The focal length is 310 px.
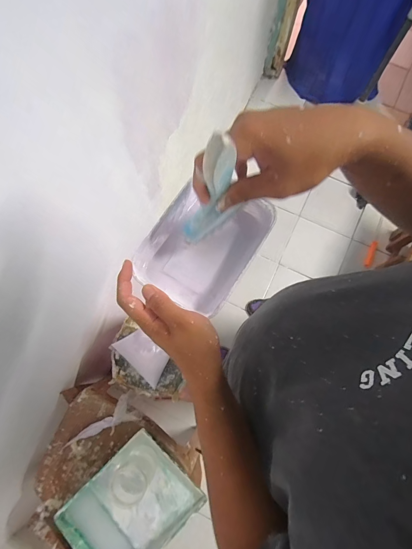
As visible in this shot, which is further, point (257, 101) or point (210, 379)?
point (257, 101)

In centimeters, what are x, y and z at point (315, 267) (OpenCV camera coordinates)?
(53.9, -2.7, 152.1)

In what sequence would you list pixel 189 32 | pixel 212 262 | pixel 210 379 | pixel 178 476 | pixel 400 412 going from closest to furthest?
pixel 400 412, pixel 210 379, pixel 212 262, pixel 178 476, pixel 189 32

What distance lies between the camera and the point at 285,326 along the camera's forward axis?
1.104ft

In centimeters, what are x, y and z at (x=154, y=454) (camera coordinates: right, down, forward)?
(-15.7, 55.0, 89.7)

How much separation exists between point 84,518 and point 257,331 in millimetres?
886

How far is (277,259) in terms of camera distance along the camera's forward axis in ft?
4.906

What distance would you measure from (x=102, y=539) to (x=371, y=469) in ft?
3.321

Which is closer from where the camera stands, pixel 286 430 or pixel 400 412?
pixel 400 412

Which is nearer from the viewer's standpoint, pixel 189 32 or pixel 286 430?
pixel 286 430

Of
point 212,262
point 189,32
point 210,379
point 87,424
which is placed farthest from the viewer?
point 189,32

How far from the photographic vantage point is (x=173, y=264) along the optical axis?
38.6 cm

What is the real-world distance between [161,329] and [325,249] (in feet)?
4.454

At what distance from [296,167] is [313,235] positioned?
4.344 ft

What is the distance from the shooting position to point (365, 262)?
4.943 ft

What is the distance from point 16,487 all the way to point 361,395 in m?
1.219

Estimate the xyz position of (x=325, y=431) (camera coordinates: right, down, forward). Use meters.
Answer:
(0.083, 0.110, 0.208)

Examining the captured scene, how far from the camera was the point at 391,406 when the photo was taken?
0.187 metres

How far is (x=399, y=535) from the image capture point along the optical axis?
5.65 inches

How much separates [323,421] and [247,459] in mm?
143

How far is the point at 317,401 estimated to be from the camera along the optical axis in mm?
233

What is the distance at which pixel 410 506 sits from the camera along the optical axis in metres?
0.146

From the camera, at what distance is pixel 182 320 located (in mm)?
314
